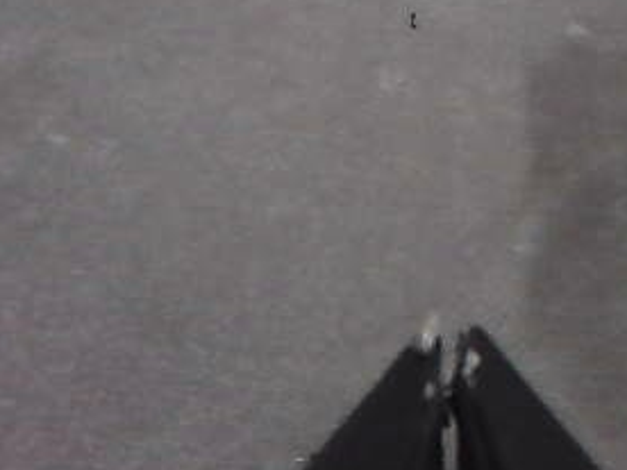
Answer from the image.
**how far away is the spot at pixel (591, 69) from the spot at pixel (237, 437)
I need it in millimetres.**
Approximately 241 millimetres

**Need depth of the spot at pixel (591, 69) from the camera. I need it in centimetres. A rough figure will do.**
Approximately 43 centimetres

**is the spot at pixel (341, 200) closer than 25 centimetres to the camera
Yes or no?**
No

